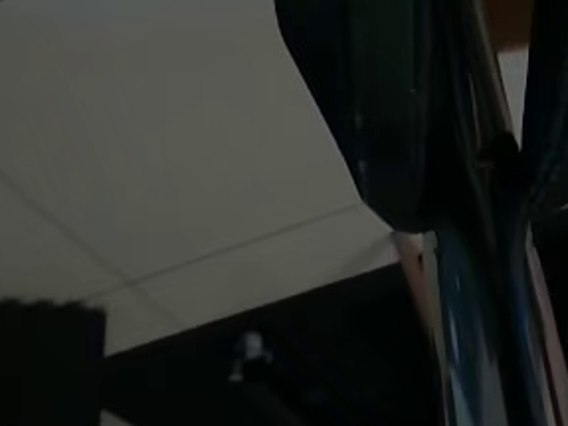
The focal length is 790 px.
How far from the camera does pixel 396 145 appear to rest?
0.300ft

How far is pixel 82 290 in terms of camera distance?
1.261m

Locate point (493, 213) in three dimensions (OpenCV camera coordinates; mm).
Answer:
(25, 0, 92)

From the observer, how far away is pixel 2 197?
1082mm

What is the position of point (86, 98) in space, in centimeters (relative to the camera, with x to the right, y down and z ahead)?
(-22.3, -12.9, 96.9)

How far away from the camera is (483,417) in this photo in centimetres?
8.3

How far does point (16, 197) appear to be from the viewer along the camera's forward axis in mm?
1083

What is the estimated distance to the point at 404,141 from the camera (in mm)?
91

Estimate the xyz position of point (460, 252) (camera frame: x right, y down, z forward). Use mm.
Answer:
(21, 5, 91)

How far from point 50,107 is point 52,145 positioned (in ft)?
0.188

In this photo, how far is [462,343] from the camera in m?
0.087

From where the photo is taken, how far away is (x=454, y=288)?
0.296 ft

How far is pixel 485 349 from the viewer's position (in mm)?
85
